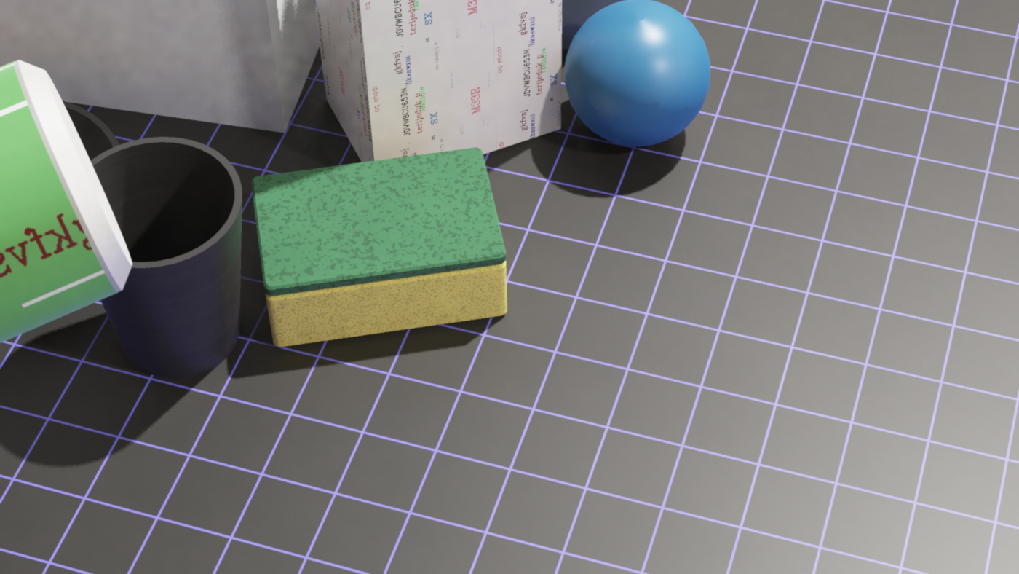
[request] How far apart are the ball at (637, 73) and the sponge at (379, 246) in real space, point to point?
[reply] Approximately 5.6 inches
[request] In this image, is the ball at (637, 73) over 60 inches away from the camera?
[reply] Nope
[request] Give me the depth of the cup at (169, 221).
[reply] Approximately 32.9 inches
